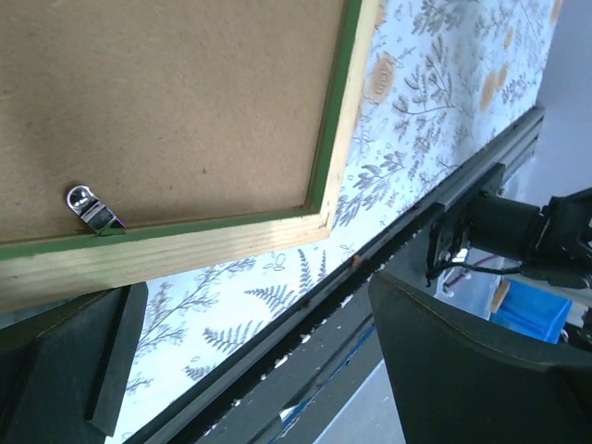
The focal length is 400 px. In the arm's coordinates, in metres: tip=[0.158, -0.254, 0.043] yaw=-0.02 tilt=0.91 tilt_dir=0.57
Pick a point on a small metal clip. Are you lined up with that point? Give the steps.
Small metal clip: at (84, 203)
Going straight down, the gripper lands at: (211, 254)
Error right in the image ≈ -0.045 m
Error up in the image ≈ 0.033 m
Image right, in the arm's axes = (cos(yaw), sin(yaw)) = (cos(-0.02), sin(-0.02)) = (1.000, -0.020)
Image up, in the arm's axes = (-sin(yaw), cos(yaw)) = (0.020, 1.000)
Move = error right × image right + error up × image up = -0.045 × (1.000, -0.020) + 0.033 × (0.020, 1.000) = (-0.044, 0.034) m
Target = tip + move = (0.158, -0.254) + (-0.044, 0.034) = (0.114, -0.220) m
Distance to move = √((-0.044)² + 0.034²) = 0.056 m
Lined up (within 0.02 m)? 0.056 ≥ 0.02, so no
